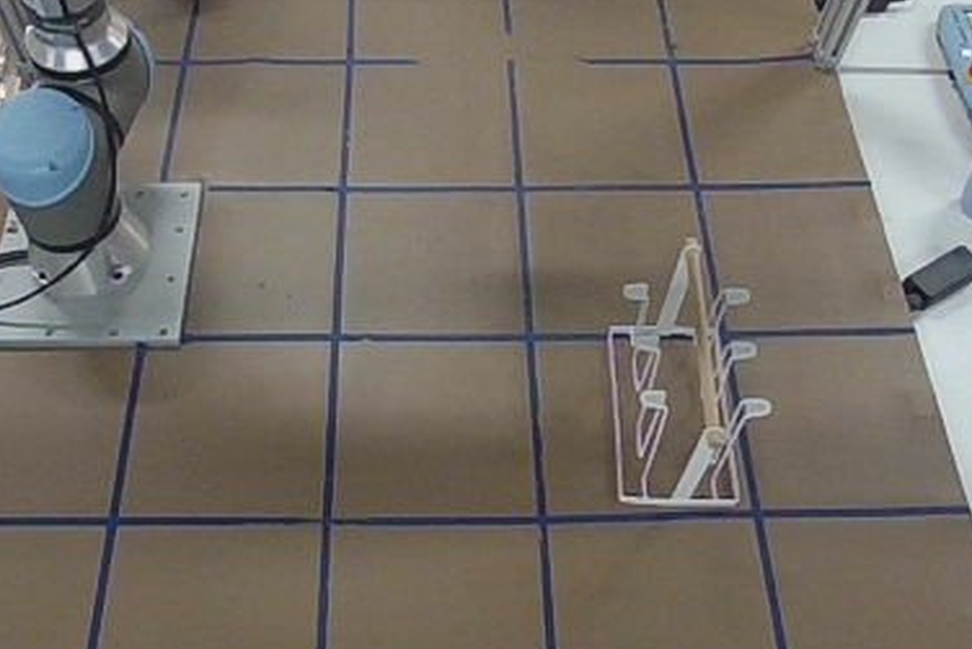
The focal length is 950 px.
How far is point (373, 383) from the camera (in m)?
1.15
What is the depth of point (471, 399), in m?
1.14
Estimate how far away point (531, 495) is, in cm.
107.8
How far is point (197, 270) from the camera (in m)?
1.23
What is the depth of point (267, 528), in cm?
106.0
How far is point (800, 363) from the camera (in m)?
1.16
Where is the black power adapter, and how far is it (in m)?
(960, 267), 1.302 m
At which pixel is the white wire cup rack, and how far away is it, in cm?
(676, 427), 111.7 cm
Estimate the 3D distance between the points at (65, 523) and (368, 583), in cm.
34.5
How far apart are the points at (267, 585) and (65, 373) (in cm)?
37.5
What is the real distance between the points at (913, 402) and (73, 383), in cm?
100.5
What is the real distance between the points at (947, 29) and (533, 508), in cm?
109.1
